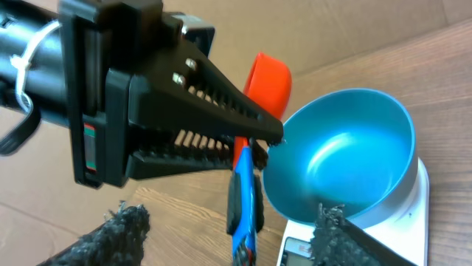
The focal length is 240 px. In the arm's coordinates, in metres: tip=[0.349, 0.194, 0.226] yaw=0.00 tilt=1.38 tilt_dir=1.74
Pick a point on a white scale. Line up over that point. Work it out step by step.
White scale: at (400, 232)
Spot straight below the gripper: (233, 220)
Offset right in the picture: about 0.036 m
Offset up in the picture: about 0.071 m (measured parallel to the ground, though from here the point appears below the landing spot)
Picture right, in the arm's axes = (cos(yaw), sin(yaw)) = (cos(0.00), sin(0.00)) = (1.000, 0.000)
Picture up, in the arm's axes = (-sin(yaw), cos(yaw)) = (0.000, 1.000)
Move = offset right * picture right + offset up * picture up = 0.036 * (1.000, 0.000) + 0.071 * (0.000, 1.000) = (0.036, 0.071) m
Goal = tip + move = (0.349, 0.194) + (0.036, 0.071) = (0.385, 0.265) m
Distance to move = sqrt(0.036^2 + 0.071^2) = 0.080 m
Lined up already (within 0.02 m)? 0.080 >= 0.02, so no
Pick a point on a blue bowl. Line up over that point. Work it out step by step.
Blue bowl: at (344, 161)
Spot straight below the gripper: (233, 220)
Offset right in the picture: about 0.019 m
Offset up in the picture: about 0.168 m
Picture right, in the arm's axes = (cos(yaw), sin(yaw)) = (cos(0.00), sin(0.00)) = (1.000, 0.000)
Picture up, in the arm's axes = (-sin(yaw), cos(yaw)) = (0.000, 1.000)
Move = offset right * picture right + offset up * picture up = 0.019 * (1.000, 0.000) + 0.168 * (0.000, 1.000) = (0.019, 0.168) m
Goal = tip + move = (0.349, 0.194) + (0.019, 0.168) = (0.368, 0.362) m
Distance to move = sqrt(0.019^2 + 0.168^2) = 0.169 m
Lined up already (within 0.02 m)? 0.169 >= 0.02, so no
